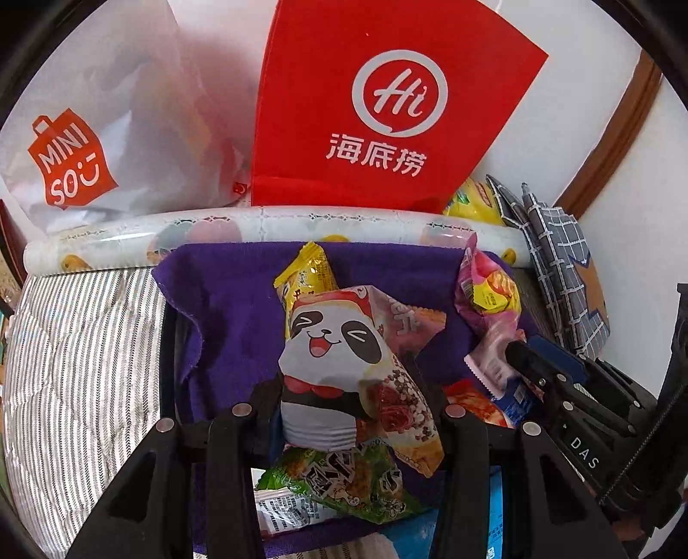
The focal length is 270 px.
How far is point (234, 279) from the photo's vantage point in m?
0.194

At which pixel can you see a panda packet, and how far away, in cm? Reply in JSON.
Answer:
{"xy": [339, 366], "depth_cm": 7.9}

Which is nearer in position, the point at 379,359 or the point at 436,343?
the point at 379,359

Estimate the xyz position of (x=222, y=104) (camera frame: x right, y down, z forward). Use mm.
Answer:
(-141, -211, 214)

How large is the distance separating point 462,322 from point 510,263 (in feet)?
0.484

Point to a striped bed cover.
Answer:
(81, 344)

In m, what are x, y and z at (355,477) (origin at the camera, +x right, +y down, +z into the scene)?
(0.003, 0.083, 0.098)

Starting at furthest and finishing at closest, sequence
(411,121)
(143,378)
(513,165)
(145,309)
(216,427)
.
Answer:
(513,165)
(411,121)
(145,309)
(143,378)
(216,427)

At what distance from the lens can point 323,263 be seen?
15.8cm

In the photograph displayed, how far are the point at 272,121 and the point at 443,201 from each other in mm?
206

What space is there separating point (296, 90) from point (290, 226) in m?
0.113

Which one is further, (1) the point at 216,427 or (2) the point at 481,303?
(2) the point at 481,303

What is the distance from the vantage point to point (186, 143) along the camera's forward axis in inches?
6.22

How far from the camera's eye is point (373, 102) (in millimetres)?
175

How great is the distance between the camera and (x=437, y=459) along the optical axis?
6.2cm

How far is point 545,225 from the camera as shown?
0.946ft

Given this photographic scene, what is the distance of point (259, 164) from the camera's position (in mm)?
208

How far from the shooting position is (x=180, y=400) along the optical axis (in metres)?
0.127

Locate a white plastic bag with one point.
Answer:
(107,128)

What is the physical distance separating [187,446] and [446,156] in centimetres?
28.9
